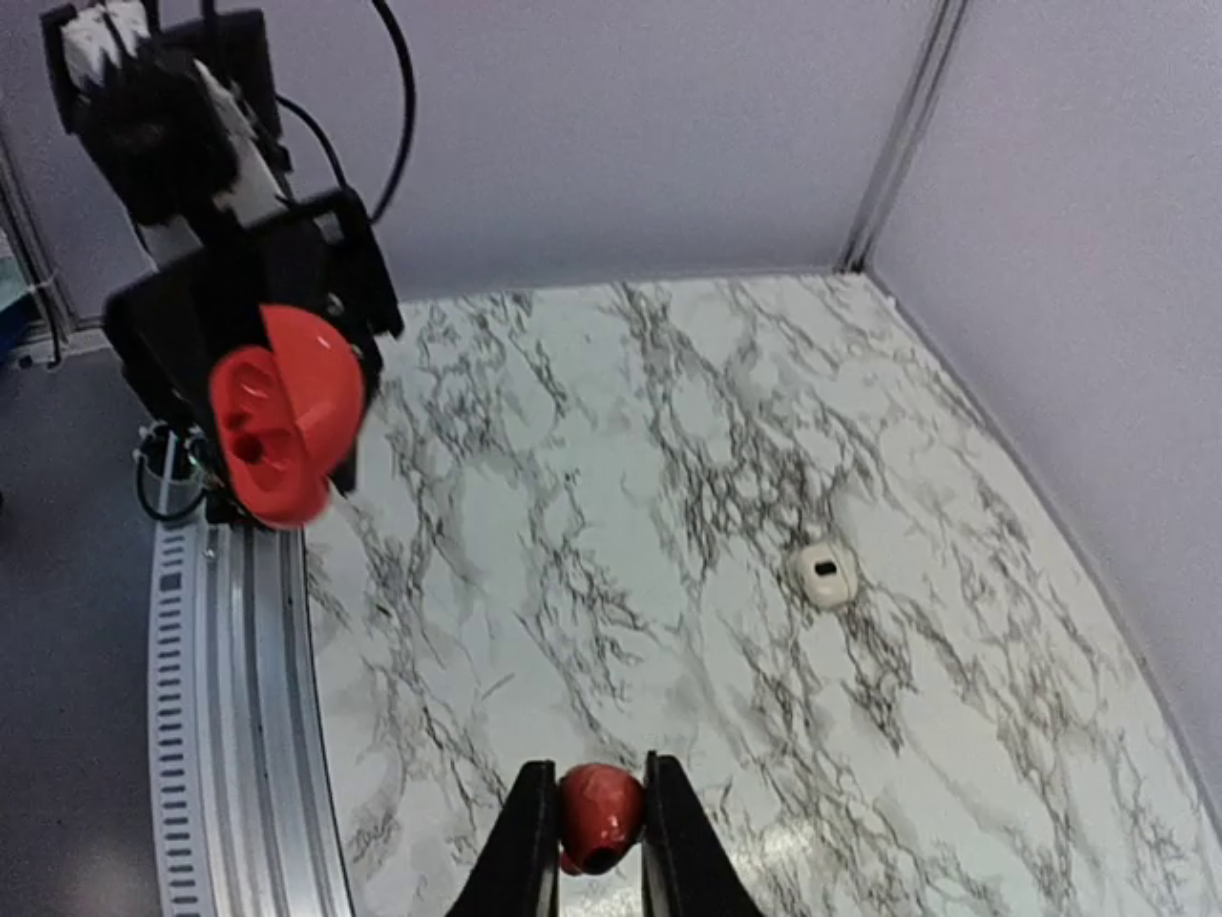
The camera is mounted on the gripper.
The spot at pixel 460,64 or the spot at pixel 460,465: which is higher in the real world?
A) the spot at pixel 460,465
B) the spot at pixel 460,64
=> B) the spot at pixel 460,64
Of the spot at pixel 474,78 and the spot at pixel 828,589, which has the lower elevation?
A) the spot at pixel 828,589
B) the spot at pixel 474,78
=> A) the spot at pixel 828,589
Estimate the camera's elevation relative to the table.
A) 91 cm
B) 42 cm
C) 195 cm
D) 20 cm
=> B) 42 cm
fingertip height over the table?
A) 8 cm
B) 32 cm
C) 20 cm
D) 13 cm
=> B) 32 cm
